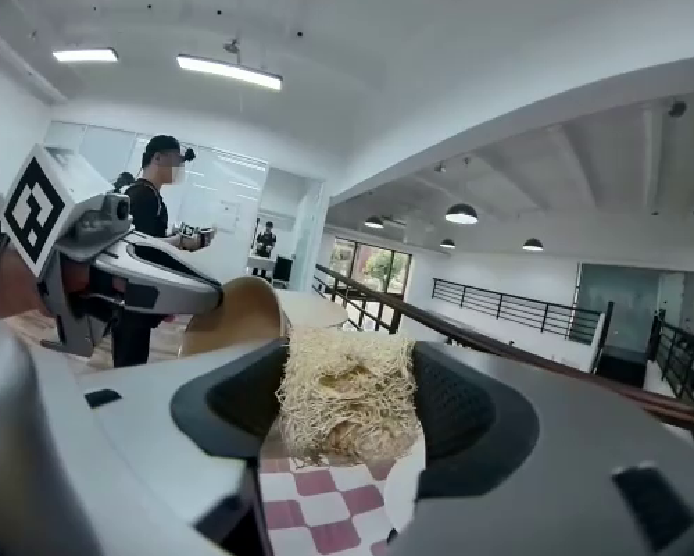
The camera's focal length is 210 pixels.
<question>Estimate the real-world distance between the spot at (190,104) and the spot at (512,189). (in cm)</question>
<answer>685.9</answer>
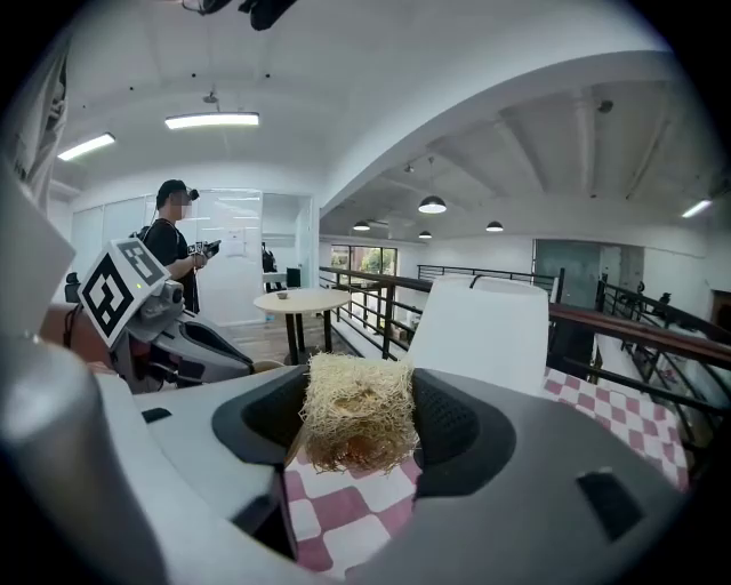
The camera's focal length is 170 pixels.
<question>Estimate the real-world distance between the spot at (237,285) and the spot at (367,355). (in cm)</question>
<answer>262.3</answer>
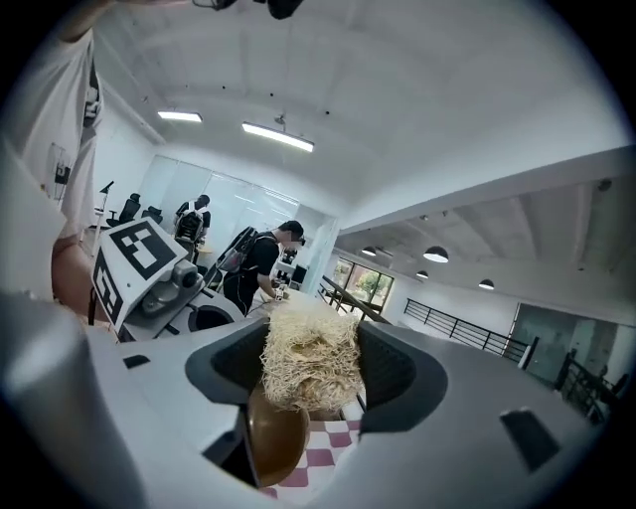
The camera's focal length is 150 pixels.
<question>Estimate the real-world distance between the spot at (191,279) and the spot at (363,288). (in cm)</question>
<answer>755.4</answer>
